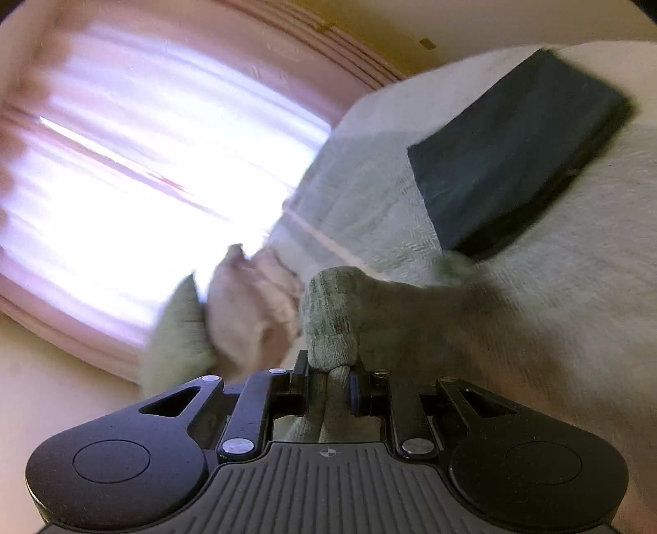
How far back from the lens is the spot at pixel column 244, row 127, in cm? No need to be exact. 141 centimetres
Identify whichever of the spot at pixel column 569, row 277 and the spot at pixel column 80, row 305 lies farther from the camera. The spot at pixel column 80, row 305
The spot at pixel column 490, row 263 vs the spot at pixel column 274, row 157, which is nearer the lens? The spot at pixel column 490, row 263
